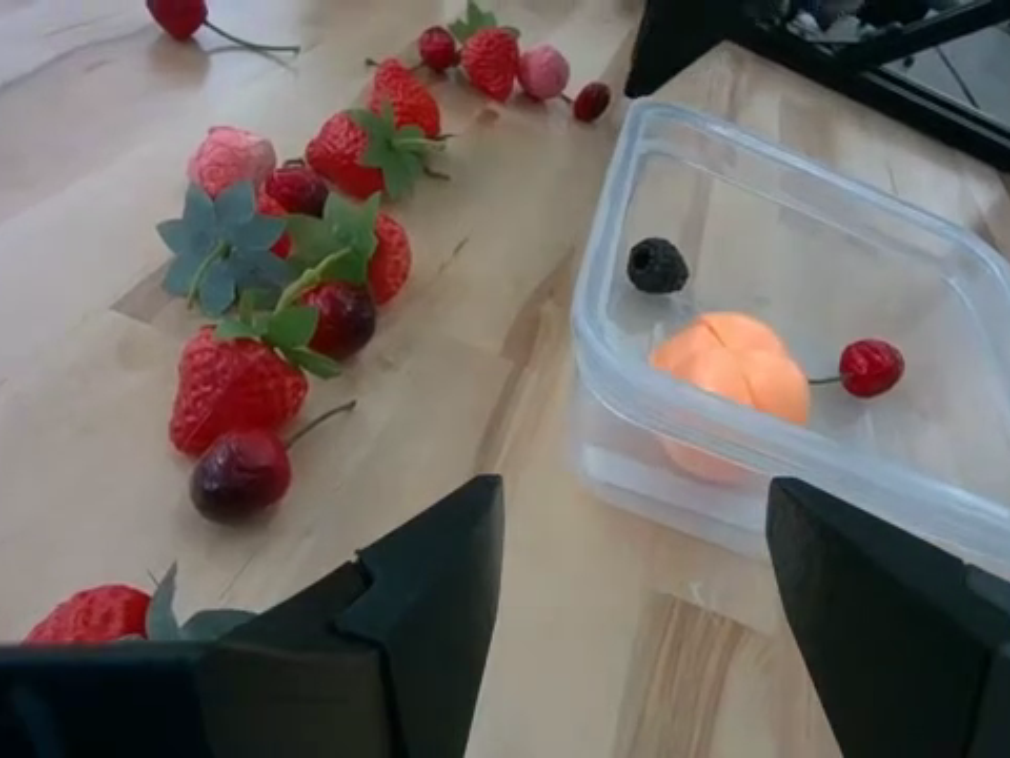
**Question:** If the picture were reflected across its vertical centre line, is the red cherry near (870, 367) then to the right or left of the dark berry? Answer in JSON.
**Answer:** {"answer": "left"}

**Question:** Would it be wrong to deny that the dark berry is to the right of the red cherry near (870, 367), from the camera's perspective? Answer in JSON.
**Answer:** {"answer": "no"}

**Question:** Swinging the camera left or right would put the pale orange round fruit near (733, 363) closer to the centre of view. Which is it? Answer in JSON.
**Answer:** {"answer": "right"}

